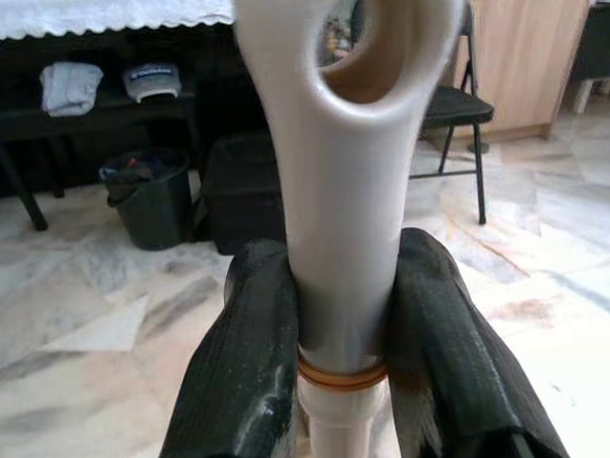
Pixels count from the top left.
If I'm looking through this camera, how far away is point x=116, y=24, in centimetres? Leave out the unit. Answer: 125
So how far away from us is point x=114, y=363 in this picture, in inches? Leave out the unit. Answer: 40
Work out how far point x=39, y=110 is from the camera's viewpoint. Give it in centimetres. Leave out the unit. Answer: 125
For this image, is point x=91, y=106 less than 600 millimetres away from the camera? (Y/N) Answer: N
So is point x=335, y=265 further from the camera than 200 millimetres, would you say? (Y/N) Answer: N
